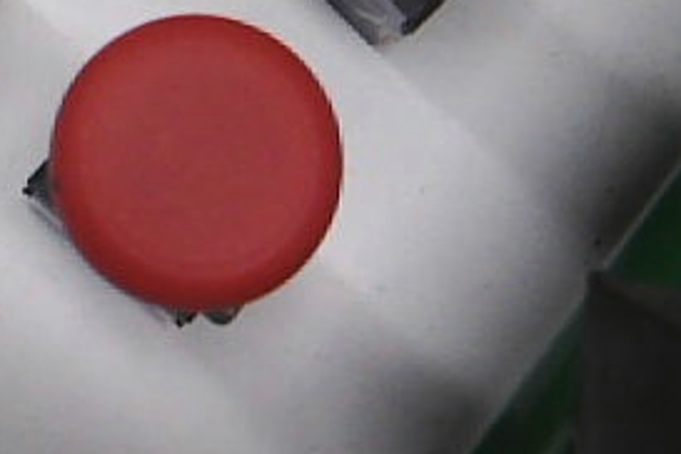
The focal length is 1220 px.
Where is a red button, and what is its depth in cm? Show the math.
Pixel: (198, 133)
Edge pixels: (195, 16), (195, 310)
Span in pixels = 310 − 16 = 294 px
Actual span ≈ 3.8 cm
Depth = focal length × actual span / span in pixels = 1220 × 3.8 / 294 = 15.8 cm
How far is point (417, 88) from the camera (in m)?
0.24
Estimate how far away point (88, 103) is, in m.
0.16
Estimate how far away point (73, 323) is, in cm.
22.3
